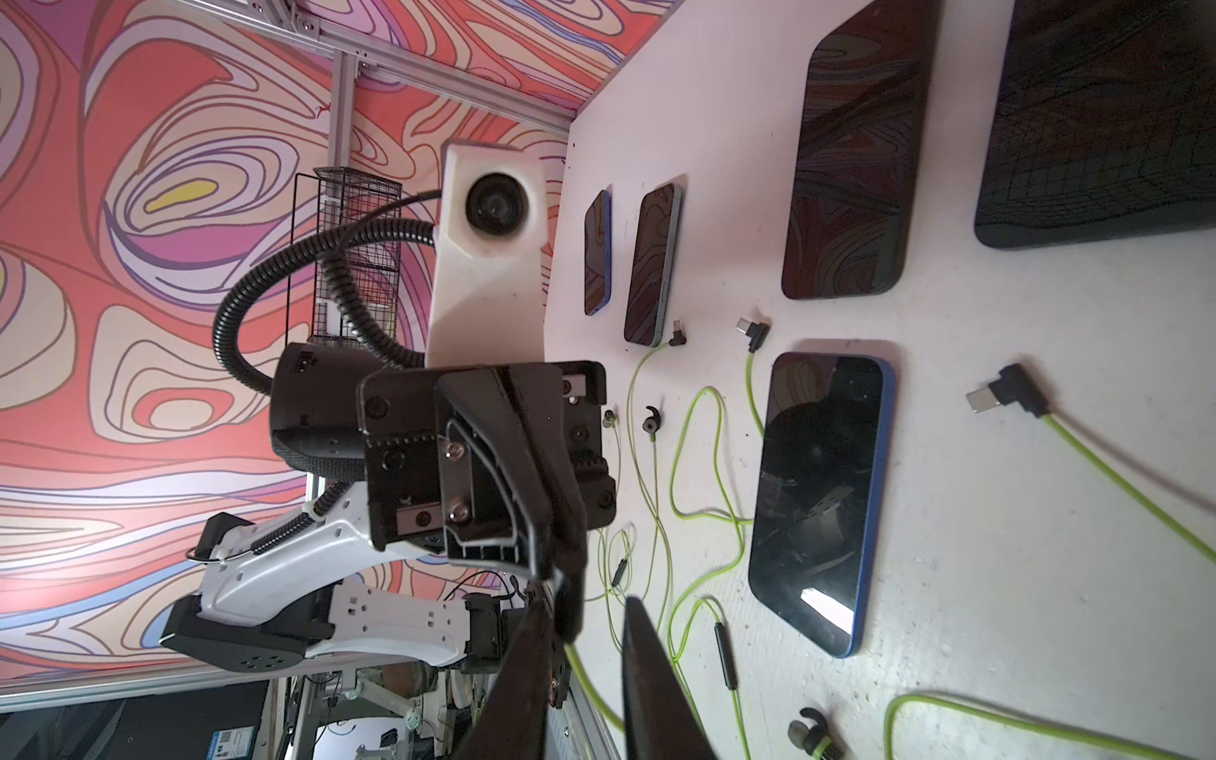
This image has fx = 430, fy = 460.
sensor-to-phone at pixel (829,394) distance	24 cm
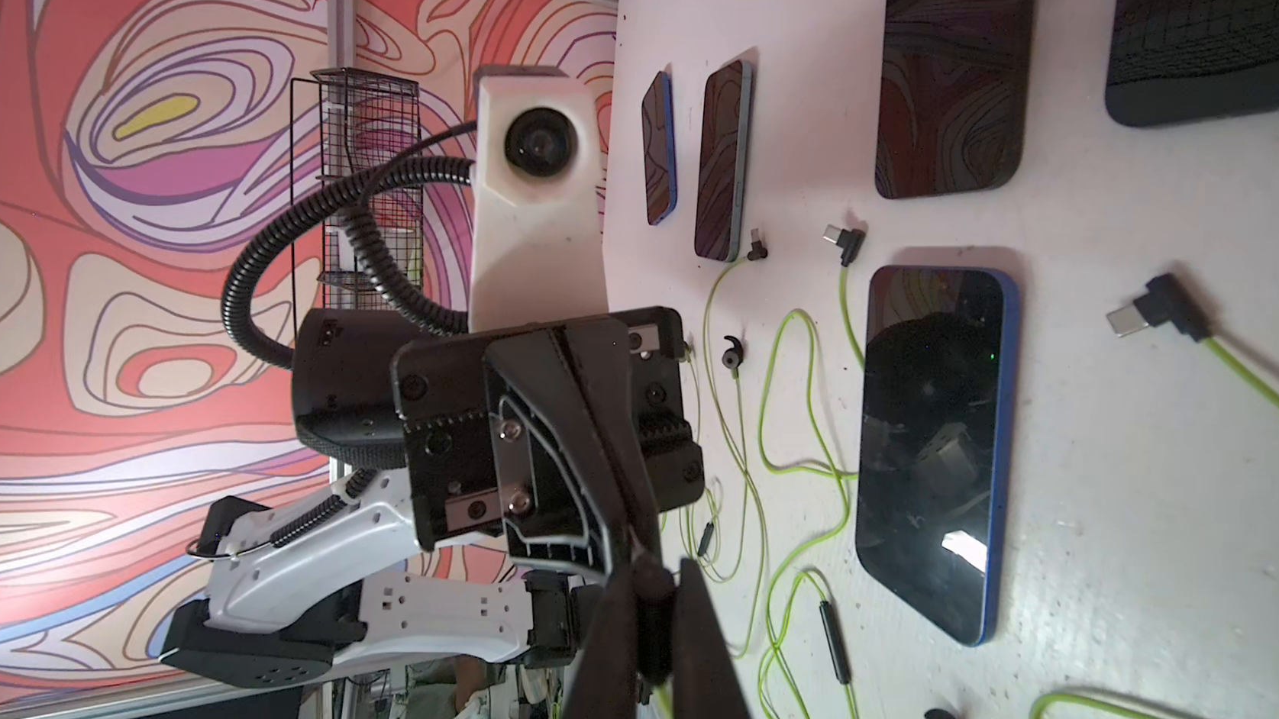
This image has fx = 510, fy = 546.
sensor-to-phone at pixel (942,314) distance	23 cm
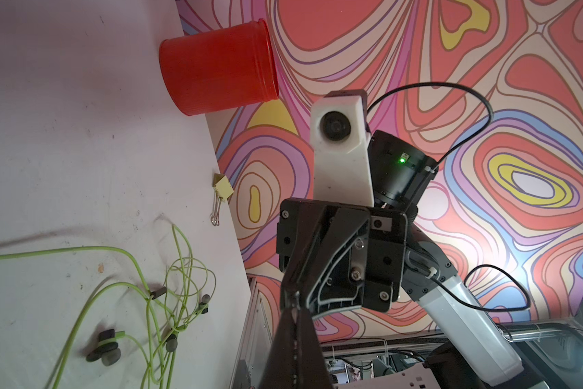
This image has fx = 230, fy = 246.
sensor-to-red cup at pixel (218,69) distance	33 cm
